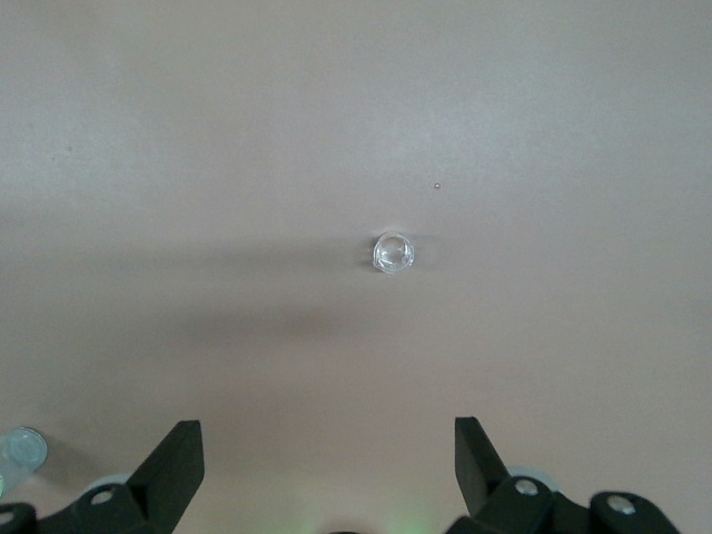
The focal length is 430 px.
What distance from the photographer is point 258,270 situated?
23.99 inches

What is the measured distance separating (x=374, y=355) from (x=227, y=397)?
0.23m

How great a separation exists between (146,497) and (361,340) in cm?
51.5

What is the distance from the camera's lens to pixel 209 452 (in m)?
0.67

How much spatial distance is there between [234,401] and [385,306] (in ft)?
0.89

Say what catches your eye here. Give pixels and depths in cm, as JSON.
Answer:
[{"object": "cup", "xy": [394, 253], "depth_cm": 59.8}]

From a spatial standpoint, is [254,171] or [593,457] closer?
[254,171]

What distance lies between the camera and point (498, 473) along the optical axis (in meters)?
0.11

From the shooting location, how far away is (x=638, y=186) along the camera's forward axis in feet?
1.87

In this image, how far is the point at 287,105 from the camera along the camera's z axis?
565 mm

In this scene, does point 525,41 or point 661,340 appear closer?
point 525,41

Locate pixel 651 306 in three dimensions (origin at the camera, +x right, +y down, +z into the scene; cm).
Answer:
(41.2, 5.3, 60.0)

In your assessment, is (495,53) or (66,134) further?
(66,134)

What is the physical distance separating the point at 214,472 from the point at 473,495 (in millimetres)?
647

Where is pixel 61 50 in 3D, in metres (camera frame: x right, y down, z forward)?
(-0.391, -0.288, 0.562)

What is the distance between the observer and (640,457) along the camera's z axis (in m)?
0.64

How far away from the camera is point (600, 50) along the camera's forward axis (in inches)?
21.22

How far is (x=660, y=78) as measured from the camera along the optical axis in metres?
0.54
